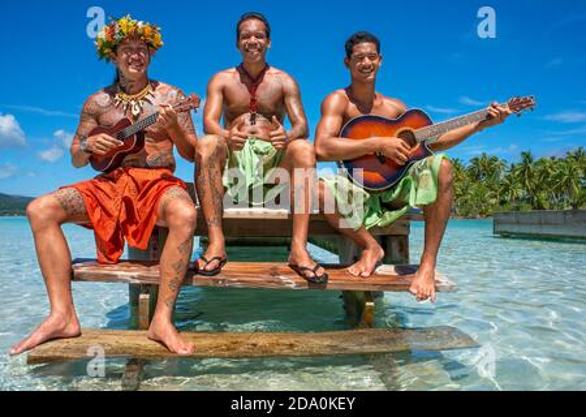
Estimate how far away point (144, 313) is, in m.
3.05
